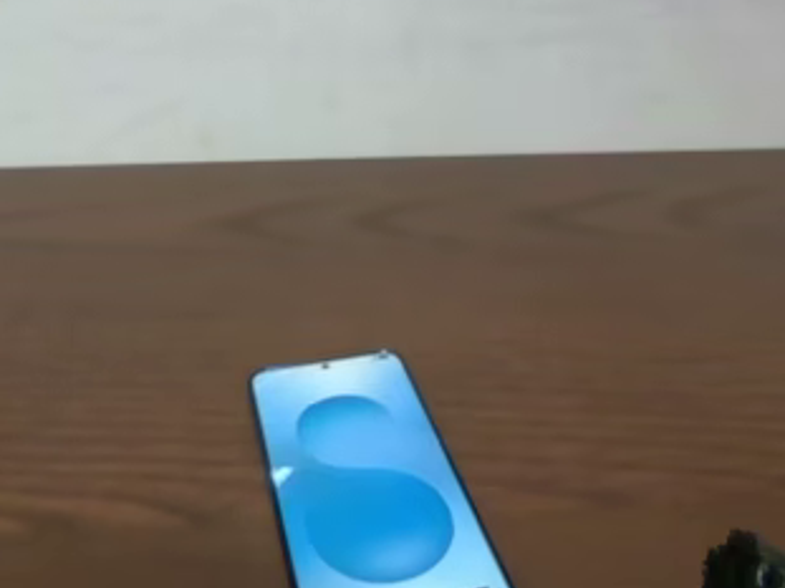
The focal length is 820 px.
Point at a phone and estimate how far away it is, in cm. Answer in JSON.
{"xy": [402, 584], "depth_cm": 28.6}
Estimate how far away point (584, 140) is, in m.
0.610
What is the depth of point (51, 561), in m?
0.309
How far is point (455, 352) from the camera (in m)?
0.414
